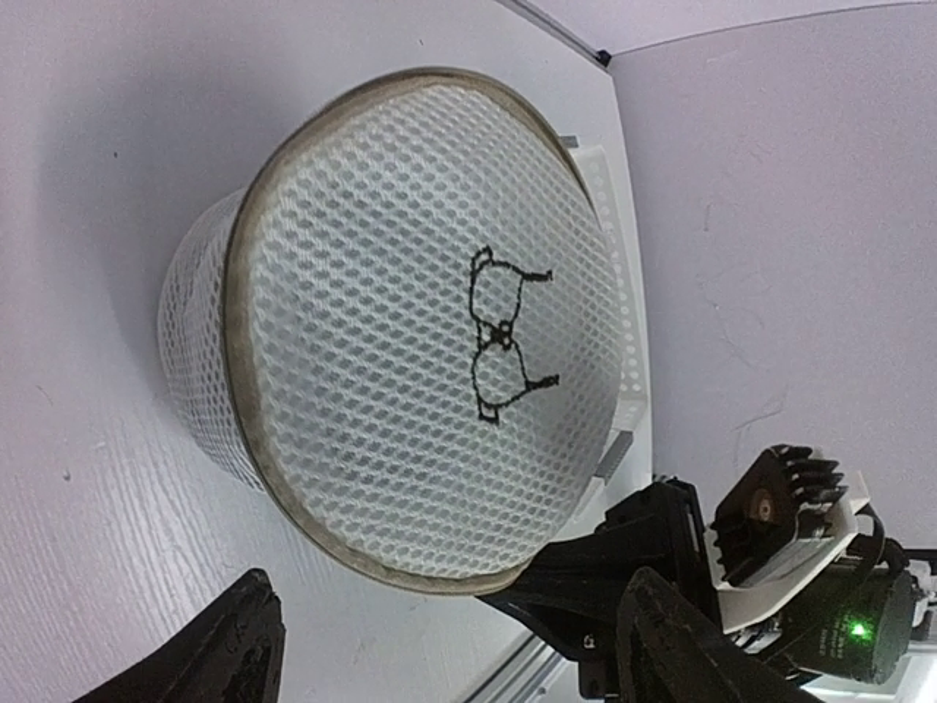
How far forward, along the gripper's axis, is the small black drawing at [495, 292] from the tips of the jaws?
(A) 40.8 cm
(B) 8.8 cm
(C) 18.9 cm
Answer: B
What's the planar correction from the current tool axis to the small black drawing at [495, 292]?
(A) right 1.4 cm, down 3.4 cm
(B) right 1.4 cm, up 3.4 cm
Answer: B
